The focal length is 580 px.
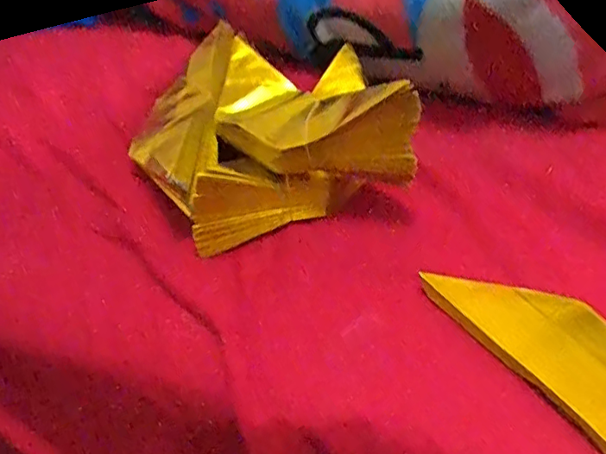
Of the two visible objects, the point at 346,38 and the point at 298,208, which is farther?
the point at 346,38

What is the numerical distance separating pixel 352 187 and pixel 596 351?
159 mm

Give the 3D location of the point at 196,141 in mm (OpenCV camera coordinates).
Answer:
(-73, -58, 393)

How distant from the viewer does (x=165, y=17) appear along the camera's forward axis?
0.332 metres

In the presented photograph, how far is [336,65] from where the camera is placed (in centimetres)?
41.4

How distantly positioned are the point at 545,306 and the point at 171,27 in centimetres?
26.4

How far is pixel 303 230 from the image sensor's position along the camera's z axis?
359 millimetres

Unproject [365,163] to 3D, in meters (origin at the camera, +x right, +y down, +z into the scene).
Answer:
(0.038, -0.038, 0.348)

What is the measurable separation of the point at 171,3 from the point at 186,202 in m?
0.115

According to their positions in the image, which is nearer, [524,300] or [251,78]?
[524,300]

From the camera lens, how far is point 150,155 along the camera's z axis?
395 mm

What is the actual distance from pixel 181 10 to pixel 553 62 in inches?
9.77

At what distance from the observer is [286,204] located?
35.6 cm

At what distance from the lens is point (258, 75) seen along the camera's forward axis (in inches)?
16.65

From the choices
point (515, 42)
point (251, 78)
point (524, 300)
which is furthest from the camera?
point (251, 78)

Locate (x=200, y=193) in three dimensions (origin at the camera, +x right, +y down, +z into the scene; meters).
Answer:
(-0.061, -0.020, 0.345)

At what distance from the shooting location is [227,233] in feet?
1.168

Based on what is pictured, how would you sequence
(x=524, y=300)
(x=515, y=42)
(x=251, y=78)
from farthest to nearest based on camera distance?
1. (x=251, y=78)
2. (x=515, y=42)
3. (x=524, y=300)

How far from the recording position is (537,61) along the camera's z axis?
0.387m

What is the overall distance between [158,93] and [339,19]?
0.149 metres

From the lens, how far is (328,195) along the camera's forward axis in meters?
0.356

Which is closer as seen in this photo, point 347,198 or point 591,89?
point 347,198
